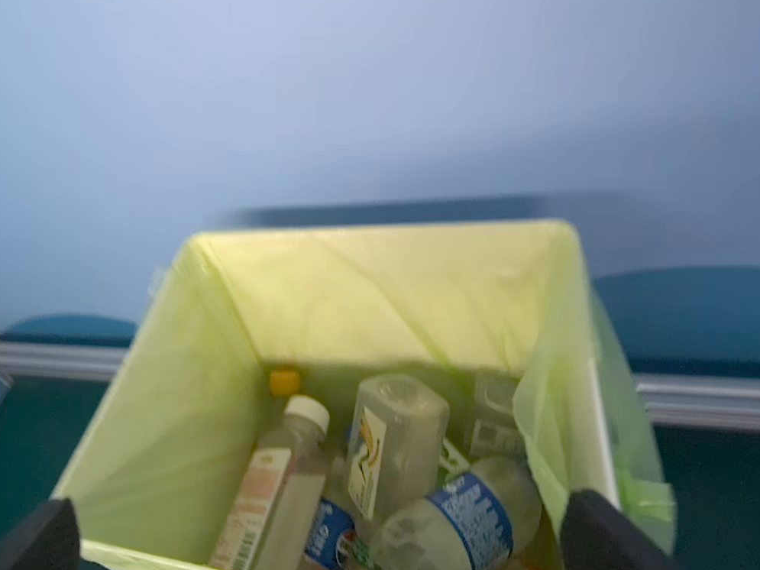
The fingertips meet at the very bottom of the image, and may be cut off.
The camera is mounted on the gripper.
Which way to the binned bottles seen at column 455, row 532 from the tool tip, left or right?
My answer: right.
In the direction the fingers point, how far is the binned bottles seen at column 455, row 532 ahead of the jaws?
6.4 in forward.
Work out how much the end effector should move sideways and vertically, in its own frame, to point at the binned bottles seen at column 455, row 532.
Shift 4.1 in right and 9.4 in down.
